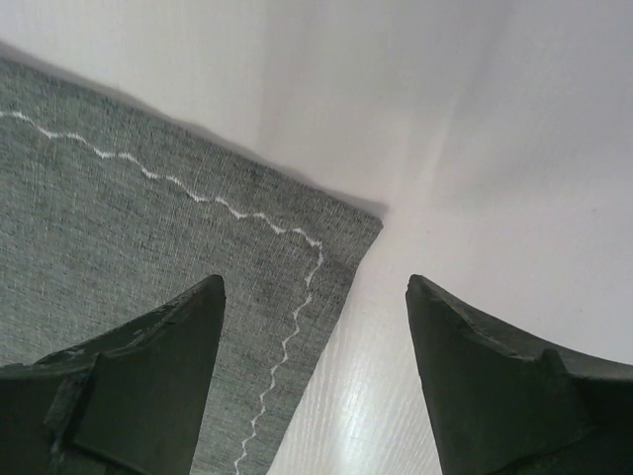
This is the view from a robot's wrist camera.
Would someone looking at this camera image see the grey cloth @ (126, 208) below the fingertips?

no

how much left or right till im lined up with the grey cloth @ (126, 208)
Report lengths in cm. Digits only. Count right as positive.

-8.8

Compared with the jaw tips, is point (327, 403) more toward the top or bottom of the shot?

bottom

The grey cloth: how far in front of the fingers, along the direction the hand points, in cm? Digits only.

4.2

